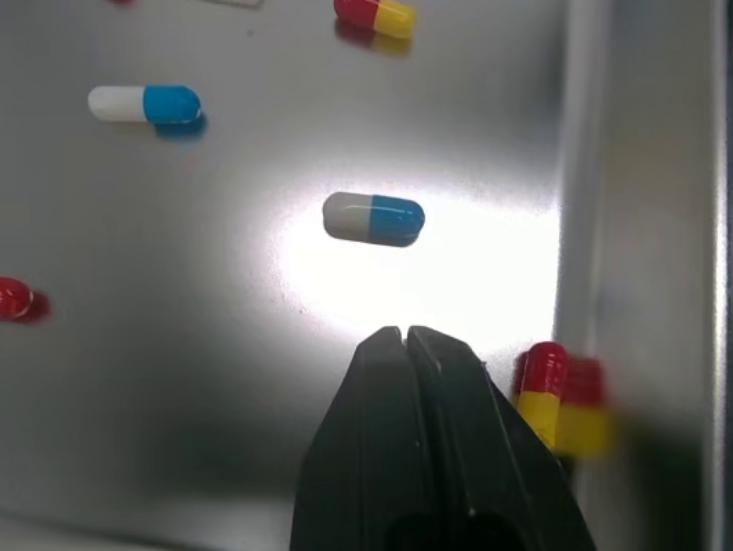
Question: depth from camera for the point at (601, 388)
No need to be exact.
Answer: 101 millimeters.

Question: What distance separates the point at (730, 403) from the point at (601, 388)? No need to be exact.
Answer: 22 millimeters.

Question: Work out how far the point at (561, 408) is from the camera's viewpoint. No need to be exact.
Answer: 105 millimeters.

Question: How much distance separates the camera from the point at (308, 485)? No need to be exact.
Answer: 64 millimeters.

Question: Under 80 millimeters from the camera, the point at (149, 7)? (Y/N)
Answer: N.

